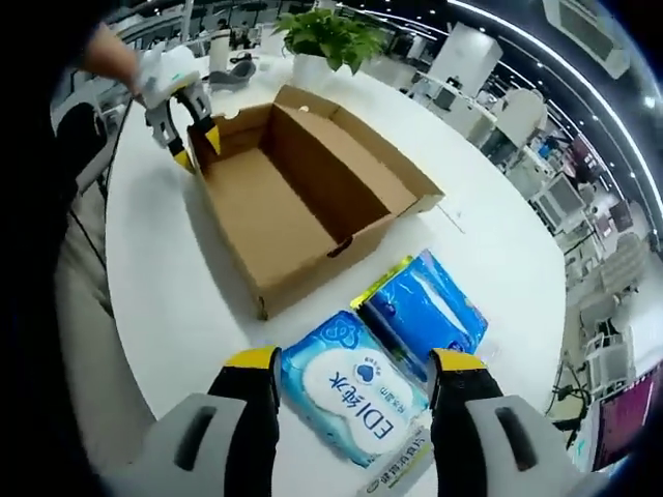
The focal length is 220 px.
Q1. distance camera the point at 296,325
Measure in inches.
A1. Roughly 8.8 inches.

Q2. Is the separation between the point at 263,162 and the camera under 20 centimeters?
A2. no

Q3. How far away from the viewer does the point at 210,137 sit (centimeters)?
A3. I'd estimate 23.2 centimeters.

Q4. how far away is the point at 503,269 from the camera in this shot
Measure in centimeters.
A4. 38.6 centimeters, roughly.

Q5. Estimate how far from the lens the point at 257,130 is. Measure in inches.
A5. It's roughly 12.4 inches from the lens.

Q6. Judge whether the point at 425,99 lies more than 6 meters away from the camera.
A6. no

